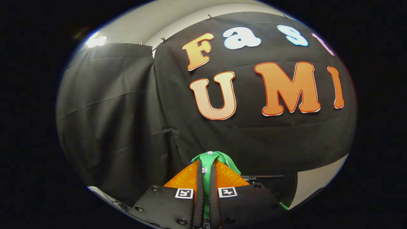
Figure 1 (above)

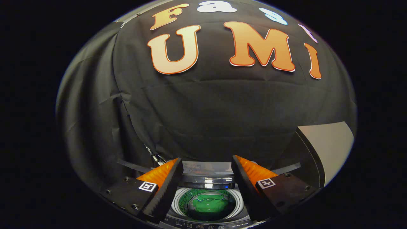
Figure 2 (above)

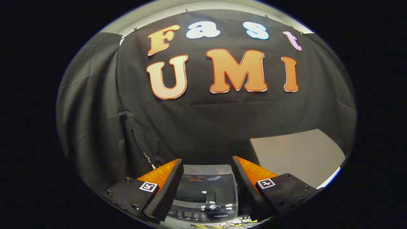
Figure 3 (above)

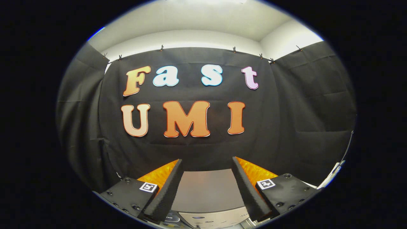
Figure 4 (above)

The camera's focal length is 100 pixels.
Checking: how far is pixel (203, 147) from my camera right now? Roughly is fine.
84 centimeters
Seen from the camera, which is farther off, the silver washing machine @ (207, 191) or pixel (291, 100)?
Pixel (291, 100)
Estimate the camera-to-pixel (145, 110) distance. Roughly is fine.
78 centimeters
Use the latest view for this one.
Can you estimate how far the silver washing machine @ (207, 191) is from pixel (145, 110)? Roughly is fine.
83 centimeters
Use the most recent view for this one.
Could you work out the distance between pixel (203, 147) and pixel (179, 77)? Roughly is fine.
74 centimeters
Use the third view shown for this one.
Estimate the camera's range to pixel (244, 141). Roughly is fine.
73 centimeters
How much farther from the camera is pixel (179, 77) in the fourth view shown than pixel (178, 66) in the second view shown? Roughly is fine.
37 centimeters
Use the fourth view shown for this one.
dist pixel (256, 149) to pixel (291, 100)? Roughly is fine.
77 centimeters
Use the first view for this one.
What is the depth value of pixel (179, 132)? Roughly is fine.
82 centimeters
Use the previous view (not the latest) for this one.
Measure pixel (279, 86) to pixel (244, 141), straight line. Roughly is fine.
53 centimeters
